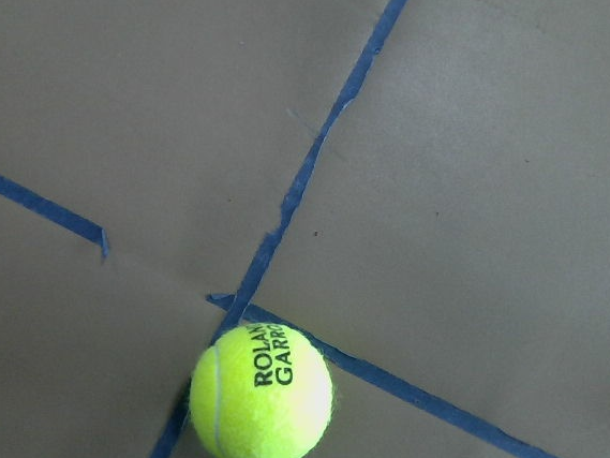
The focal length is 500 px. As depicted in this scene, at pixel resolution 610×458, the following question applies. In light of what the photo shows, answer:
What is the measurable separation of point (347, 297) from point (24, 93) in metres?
0.233

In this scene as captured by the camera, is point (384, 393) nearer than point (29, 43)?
Yes

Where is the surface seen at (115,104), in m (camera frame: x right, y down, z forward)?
(-0.117, -0.077, 0.302)

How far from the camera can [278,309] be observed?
0.942ft

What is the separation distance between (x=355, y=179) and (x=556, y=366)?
0.522 feet

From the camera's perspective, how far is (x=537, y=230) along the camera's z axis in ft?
0.988

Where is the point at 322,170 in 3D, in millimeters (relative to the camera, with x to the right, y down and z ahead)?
(10, -36, 301)

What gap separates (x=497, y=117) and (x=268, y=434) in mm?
230

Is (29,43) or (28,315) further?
(29,43)

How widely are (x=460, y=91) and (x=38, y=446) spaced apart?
322mm

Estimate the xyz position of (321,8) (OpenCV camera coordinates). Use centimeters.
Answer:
(1.0, -14.2, 31.7)

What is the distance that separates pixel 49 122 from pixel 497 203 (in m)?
0.277

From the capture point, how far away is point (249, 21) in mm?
314

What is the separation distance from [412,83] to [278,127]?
0.293 ft

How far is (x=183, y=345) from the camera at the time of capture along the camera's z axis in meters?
0.282

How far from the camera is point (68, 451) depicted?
27.1cm

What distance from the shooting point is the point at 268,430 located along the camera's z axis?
0.216 m

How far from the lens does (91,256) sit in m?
0.288

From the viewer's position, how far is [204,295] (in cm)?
28.7

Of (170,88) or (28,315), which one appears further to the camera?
(170,88)

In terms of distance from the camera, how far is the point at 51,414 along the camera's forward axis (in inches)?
10.77
